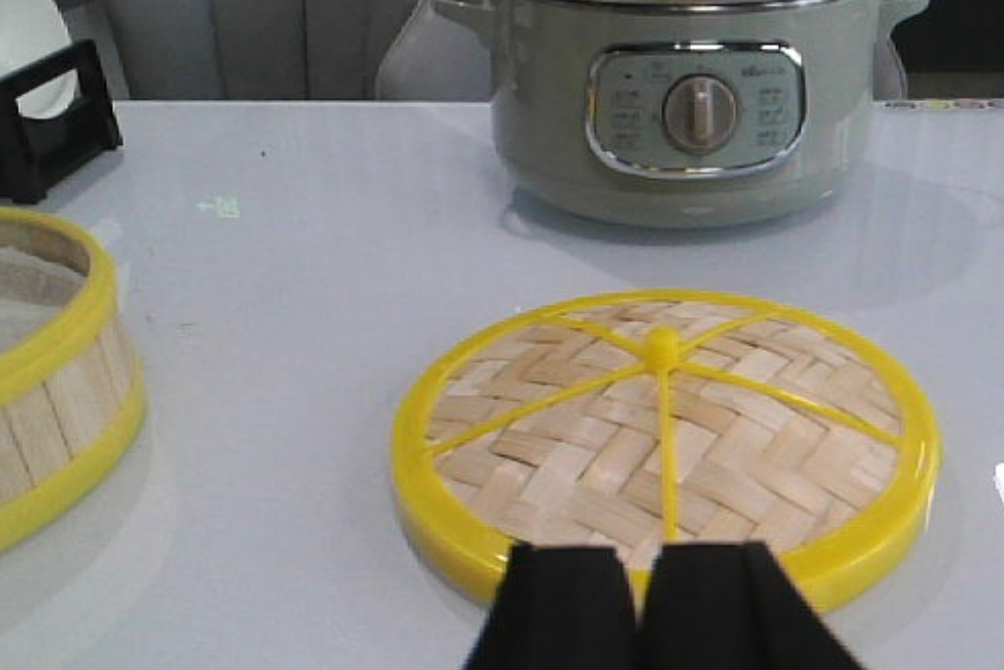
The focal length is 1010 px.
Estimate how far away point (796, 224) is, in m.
0.636
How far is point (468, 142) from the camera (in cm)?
77.8
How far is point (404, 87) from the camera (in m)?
0.932
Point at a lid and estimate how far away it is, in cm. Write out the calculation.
Position in the image: (632, 423)
Endpoints: (394, 439), (937, 455)
Size in the image = √((937 − 394)² + (455 − 439)²) = 543 px
Actual size ≈ 21.2 cm
Distance = focal length × actual size ÷ size in the image = 1010 × 21.2 ÷ 543 = 39.4 cm
